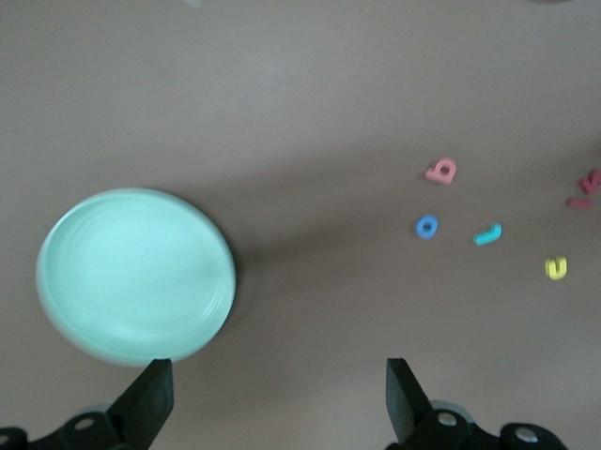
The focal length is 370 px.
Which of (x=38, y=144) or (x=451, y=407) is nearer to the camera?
(x=38, y=144)

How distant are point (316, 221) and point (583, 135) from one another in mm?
325

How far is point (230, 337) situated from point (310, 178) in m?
0.214

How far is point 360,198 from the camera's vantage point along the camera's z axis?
41.0cm

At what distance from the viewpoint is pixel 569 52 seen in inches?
15.39

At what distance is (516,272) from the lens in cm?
45.6

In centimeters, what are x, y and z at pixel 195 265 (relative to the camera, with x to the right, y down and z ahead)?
(-11.9, 4.1, 40.3)

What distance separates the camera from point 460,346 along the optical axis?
0.476 metres

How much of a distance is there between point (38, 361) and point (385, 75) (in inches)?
20.05

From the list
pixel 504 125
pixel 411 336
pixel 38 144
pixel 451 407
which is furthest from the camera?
pixel 451 407

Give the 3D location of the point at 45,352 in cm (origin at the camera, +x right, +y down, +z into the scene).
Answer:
(-30.1, 14.5, 42.1)

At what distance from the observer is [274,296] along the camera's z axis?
43.1 cm

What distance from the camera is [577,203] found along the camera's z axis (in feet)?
1.430

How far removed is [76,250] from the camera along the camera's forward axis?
0.383 metres

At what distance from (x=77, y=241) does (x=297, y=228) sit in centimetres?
23.3

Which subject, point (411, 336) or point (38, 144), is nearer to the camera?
point (38, 144)

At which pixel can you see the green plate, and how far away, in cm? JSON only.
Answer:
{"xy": [136, 274], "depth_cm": 40.1}

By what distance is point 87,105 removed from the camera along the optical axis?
35.7 cm
